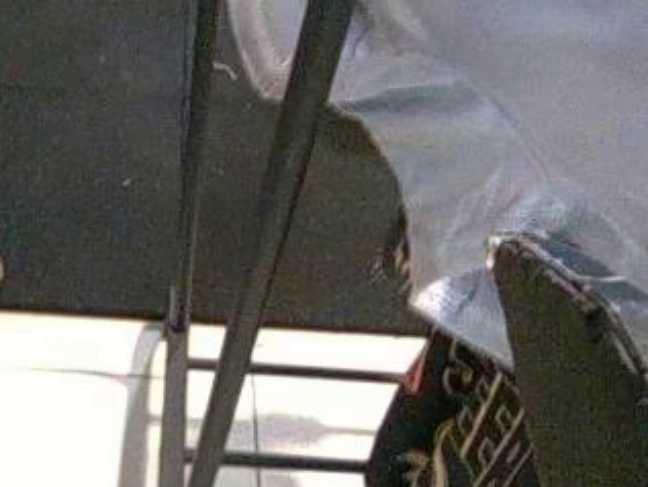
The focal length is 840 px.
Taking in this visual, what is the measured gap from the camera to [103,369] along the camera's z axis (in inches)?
39.66

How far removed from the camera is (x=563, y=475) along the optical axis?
0.322 feet

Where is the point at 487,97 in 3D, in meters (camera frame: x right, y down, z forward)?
(0.060, -0.055, 0.323)

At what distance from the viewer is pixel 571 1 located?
0.290 m

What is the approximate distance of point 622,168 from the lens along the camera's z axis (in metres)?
0.310

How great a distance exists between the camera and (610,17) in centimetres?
28.7

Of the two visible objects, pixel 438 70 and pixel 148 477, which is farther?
pixel 148 477

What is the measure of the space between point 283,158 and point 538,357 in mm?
252

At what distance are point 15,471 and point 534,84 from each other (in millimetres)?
784

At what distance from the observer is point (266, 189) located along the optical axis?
36.3 cm

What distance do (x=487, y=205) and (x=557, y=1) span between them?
86mm

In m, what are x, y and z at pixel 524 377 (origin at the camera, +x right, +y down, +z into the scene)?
(0.024, 0.016, 0.109)

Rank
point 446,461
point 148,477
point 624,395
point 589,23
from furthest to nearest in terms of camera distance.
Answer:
point 148,477 > point 446,461 > point 589,23 > point 624,395

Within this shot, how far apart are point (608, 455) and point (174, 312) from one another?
2.788 ft

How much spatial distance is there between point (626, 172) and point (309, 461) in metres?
0.709

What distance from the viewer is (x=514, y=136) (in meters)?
0.325

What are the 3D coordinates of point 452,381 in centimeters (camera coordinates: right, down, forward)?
(8.7, 9.5, 60.9)

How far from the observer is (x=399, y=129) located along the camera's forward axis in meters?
0.352

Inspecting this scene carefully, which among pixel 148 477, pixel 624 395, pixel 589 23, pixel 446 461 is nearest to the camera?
pixel 624 395

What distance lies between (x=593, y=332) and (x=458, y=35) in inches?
9.55

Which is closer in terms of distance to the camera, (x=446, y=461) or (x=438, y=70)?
(x=438, y=70)

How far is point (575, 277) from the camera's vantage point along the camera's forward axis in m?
0.096
